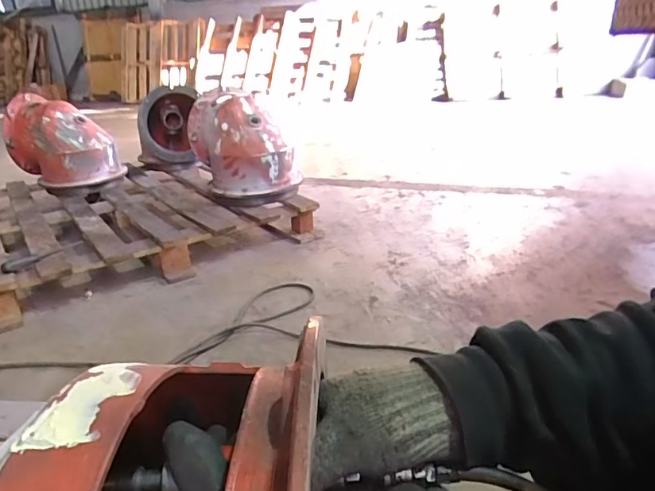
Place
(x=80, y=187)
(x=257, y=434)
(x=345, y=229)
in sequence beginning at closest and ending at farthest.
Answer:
(x=257, y=434)
(x=345, y=229)
(x=80, y=187)

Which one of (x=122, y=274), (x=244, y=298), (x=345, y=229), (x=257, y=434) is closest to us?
(x=257, y=434)

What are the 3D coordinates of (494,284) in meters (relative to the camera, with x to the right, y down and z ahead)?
(0.433, 0.101, 1.283)

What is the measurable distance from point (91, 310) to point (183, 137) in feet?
3.67

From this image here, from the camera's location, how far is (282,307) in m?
1.20

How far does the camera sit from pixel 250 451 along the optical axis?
235 millimetres

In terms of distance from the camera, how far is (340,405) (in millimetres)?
308

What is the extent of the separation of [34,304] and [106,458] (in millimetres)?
1265

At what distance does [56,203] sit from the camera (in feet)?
6.10

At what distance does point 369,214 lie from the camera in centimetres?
172.5

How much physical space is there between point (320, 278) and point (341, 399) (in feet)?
3.38

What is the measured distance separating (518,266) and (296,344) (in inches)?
26.88

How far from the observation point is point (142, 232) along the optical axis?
1490 mm

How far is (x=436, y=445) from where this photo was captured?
29.9 cm

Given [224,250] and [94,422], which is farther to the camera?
[224,250]

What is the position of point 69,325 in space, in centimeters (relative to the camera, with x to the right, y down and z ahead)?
(-64.2, 19.9, 113.7)

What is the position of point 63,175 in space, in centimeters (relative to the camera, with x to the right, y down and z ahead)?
(-104.3, -27.5, 180.2)

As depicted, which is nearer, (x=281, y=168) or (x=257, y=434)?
(x=257, y=434)

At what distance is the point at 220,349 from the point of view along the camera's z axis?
3.492 ft

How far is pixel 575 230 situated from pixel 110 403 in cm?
156.3

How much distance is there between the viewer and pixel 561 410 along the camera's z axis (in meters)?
0.30

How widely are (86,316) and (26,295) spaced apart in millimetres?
240

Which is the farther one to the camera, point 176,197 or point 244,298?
point 176,197
